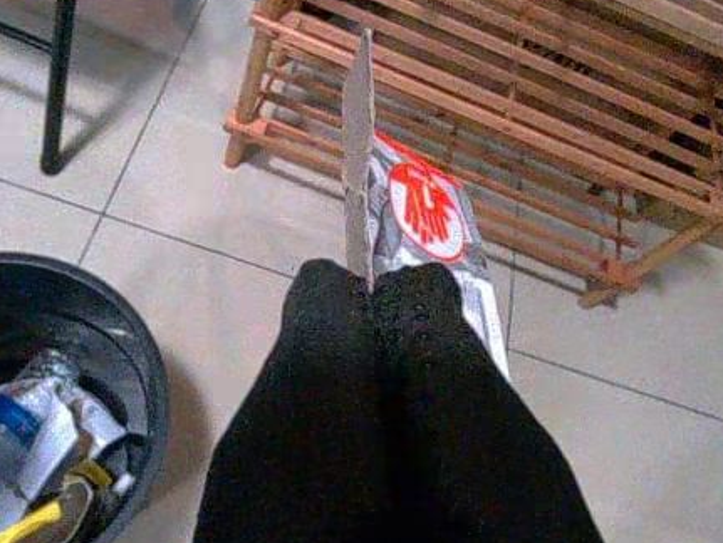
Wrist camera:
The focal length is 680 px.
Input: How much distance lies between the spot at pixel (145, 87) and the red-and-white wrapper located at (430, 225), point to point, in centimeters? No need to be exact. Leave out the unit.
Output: 87
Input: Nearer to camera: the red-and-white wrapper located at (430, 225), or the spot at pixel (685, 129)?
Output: red-and-white wrapper located at (430, 225)
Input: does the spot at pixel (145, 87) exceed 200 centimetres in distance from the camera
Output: nope
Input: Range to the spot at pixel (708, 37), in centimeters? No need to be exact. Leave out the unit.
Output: 55
